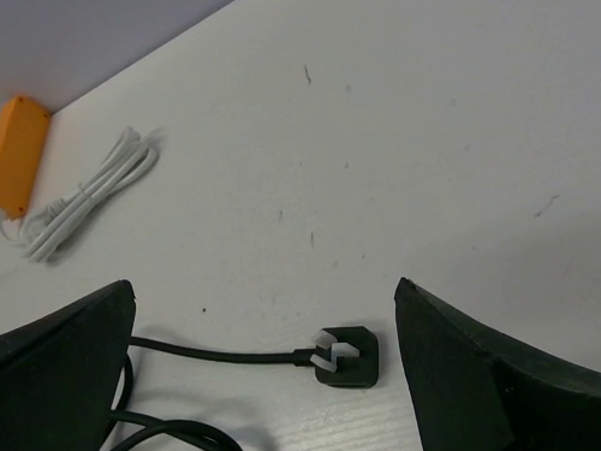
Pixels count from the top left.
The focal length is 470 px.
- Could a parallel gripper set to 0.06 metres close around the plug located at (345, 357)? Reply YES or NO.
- YES
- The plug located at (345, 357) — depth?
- Approximately 27.4 centimetres.
